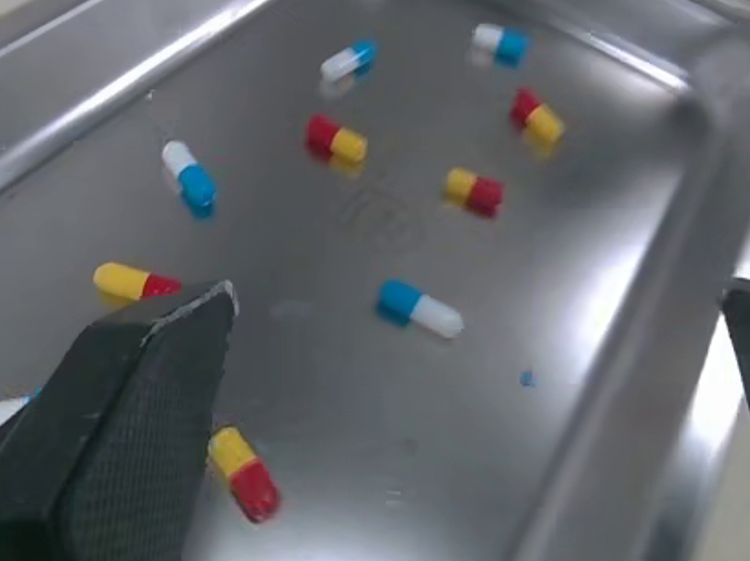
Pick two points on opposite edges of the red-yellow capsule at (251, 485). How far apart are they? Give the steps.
True span ≈ 2.1 cm
Endpoints: (220, 431), (270, 516)
Span in pixels = sqrt((270 - 220)^2 + (516 - 431)^2) = 99 px
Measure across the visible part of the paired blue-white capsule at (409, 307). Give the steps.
True span ≈ 2.2 cm
Endpoints: (380, 293), (459, 332)
Span in pixels = sqrt((459 - 380)^2 + (332 - 293)^2) = 88 px
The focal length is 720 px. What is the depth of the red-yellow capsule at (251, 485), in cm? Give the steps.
Distance = focal length * true span / span in pixels = 720 * 2.1 / 99 = 15.3 cm
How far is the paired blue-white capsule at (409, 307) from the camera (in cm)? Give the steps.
Distance = focal length * true span / span in pixels = 720 * 2.2 / 88 = 18.0 cm
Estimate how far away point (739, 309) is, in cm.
9.2
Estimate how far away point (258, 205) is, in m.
0.198
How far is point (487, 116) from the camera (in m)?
0.239
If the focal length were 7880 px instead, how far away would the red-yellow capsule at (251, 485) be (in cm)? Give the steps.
Distance = focal length * true span / span in pixels = 7880 * 2.1 / 99 = 167.2 cm
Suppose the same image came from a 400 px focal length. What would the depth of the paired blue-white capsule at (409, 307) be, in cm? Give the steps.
Distance = focal length * true span / span in pixels = 400 * 2.2 / 88 = 10.0 cm
